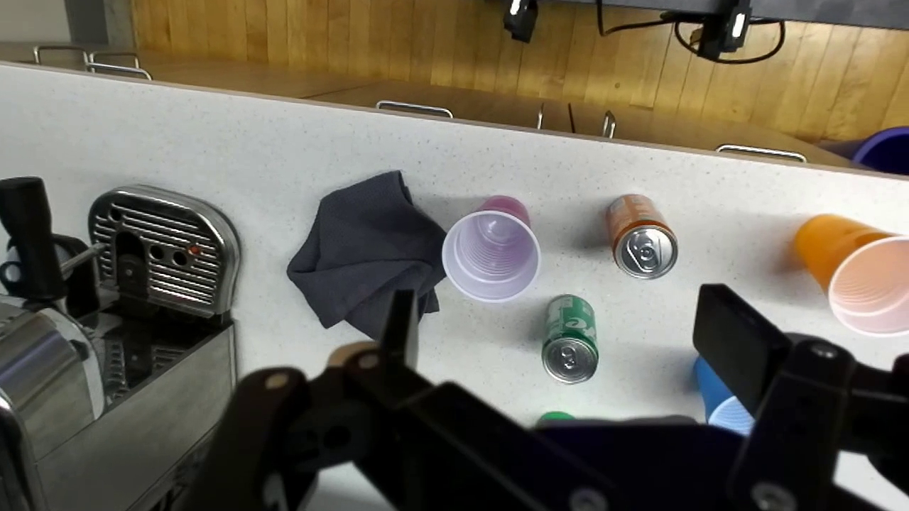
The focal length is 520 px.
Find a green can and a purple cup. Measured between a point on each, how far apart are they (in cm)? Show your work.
Green can: at (569, 346), depth ~ 51.5 cm
Purple cup: at (491, 247), depth ~ 53.2 cm
Difference across the image ~ 12.5 cm
Depth difference = 53.2 - 51.5 = 1.7 cm
Total distance = sqrt(difference across the image**2 + depth difference**2) = sqrt(12.5**2 + 1.7**2) = 12.6 cm
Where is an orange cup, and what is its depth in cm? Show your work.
Pixel: (853, 256)
Opposite edges: (851, 219), (851, 328)
Size in the image = 328 - 219 = 109 px
Physical size ~ 10.4 cm
Distance = focal length * physical size / size in the image = 520 * 10.4 / 109 = 49.6 cm
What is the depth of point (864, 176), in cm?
51.7
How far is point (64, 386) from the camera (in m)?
0.436
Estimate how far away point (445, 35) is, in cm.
147.6
